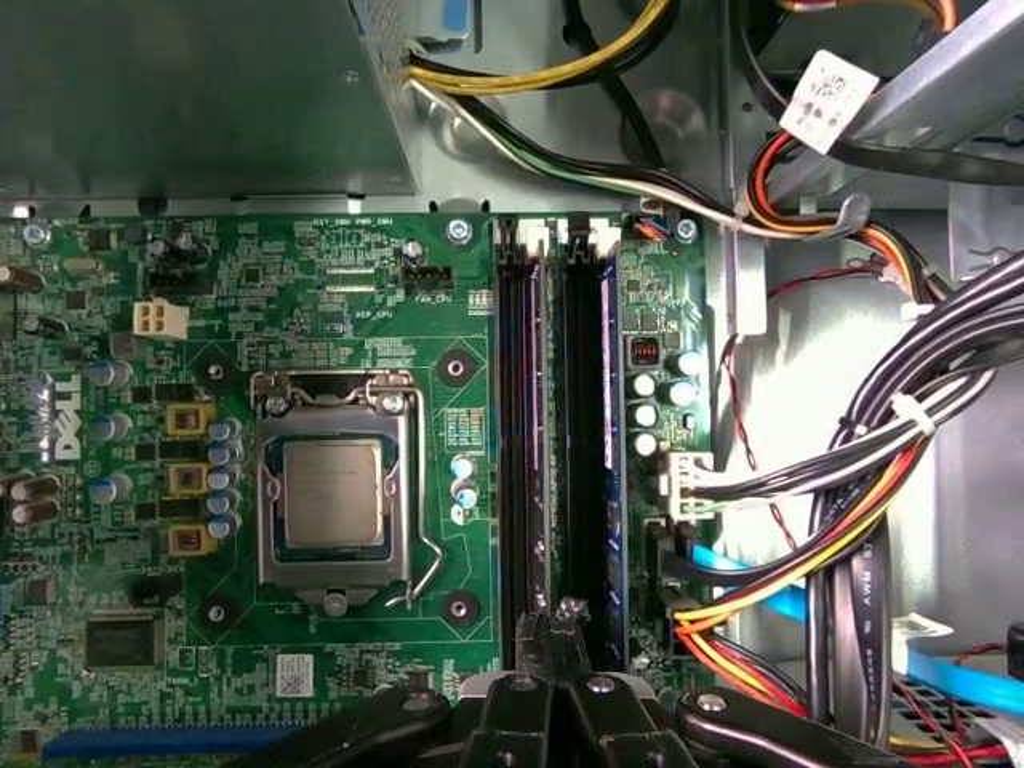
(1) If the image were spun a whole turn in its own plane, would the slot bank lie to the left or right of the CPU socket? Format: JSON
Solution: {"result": "right"}
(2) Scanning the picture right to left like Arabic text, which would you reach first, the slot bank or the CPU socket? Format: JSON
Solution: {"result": "the slot bank"}
